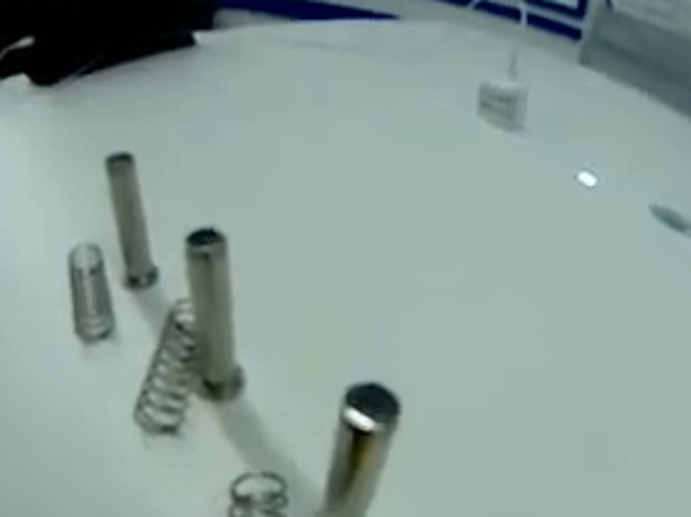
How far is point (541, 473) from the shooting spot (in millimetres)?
151

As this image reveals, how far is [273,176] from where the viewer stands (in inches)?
12.06

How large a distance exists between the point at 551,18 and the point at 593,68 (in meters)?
0.48

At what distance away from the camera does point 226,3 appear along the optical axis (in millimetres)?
4035

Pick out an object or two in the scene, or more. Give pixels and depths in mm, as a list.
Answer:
- white table (672, 503): 144 mm

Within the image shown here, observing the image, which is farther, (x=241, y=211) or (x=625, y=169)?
(x=625, y=169)

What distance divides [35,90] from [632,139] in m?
0.66

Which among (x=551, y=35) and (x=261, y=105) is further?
(x=551, y=35)

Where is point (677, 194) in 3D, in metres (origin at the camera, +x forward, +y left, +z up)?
(0.395, -0.295, 0.073)

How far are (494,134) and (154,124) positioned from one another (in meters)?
0.27

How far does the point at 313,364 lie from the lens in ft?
0.59

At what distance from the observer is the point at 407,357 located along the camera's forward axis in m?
0.19

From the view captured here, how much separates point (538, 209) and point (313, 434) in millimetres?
219

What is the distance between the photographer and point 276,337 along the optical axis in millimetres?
191

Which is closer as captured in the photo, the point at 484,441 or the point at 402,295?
the point at 484,441

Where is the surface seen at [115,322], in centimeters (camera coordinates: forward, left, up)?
(19.0, 9.0, -2.3)

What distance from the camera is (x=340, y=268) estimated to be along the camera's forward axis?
0.762ft

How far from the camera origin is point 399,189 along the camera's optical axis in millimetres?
306
